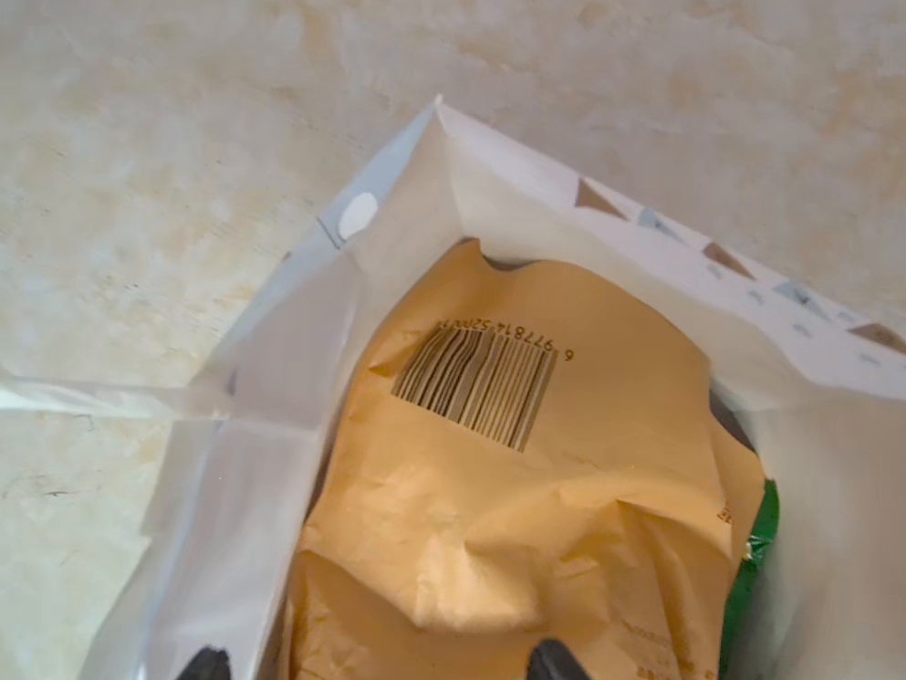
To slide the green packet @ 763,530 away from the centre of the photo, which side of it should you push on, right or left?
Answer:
left
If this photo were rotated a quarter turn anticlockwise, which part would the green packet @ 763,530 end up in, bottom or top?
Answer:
top
